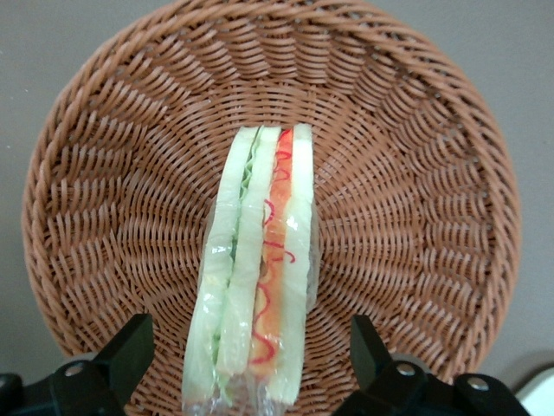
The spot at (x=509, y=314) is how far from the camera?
25.6 centimeters
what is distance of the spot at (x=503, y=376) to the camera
26.5 centimeters
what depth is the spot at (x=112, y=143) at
21.6 centimeters
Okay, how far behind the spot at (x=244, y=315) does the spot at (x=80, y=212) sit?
8.0 centimeters
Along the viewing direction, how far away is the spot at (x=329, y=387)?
24.4 centimeters
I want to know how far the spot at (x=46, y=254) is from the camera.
20.6 centimeters
